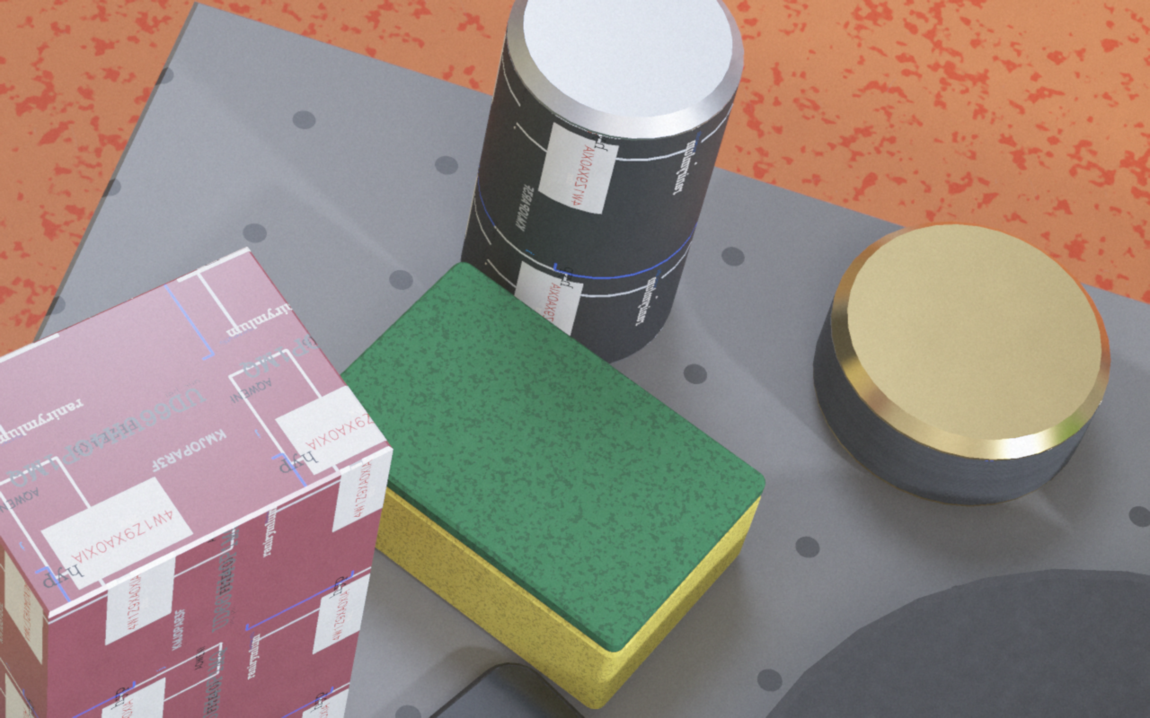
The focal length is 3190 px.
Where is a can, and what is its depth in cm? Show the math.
Location: (602, 160)
Edge pixels: (482, 145), (706, 190)
Size in the image = √((706 − 482)² + (190 − 145)²) = 228 px
Real size ≈ 6.5 cm
Distance = focal length × real size / size in the image = 3190 × 6.5 / 228 = 90.9 cm
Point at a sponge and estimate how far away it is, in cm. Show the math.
Location: (544, 485)
Edge pixels: (361, 354), (693, 604)
Size in the image = √((693 − 361)² + (604 − 354)²) = 416 px
Real size ≈ 11.8 cm
Distance = focal length × real size / size in the image = 3190 × 11.8 / 416 = 90.5 cm
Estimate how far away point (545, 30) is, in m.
0.870
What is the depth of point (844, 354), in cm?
93.5
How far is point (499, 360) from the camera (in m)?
0.906
